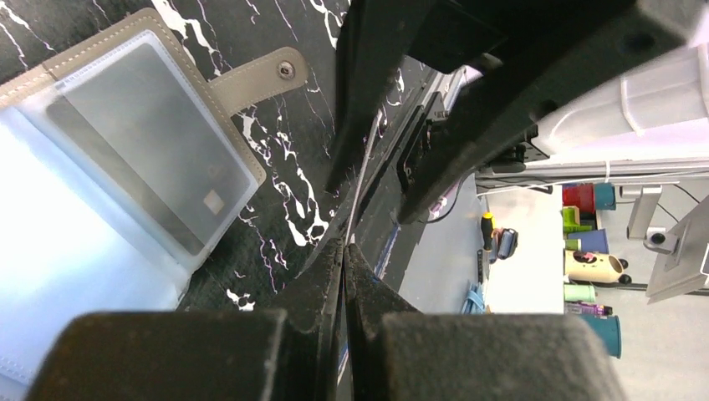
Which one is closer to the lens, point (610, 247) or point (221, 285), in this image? From the camera's viewpoint, the closer of point (610, 247) and point (221, 285) is point (221, 285).
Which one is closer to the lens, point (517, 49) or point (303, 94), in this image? From the camera's viewpoint, the closer of point (517, 49) and point (303, 94) is point (517, 49).
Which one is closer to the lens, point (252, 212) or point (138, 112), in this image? From the camera's viewpoint, the closer of point (252, 212) and point (138, 112) is point (138, 112).
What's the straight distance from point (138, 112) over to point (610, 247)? In the real scene, point (138, 112) and point (610, 247) are separated by 346.0 centimeters, point to point.
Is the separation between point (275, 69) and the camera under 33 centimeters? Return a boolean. true
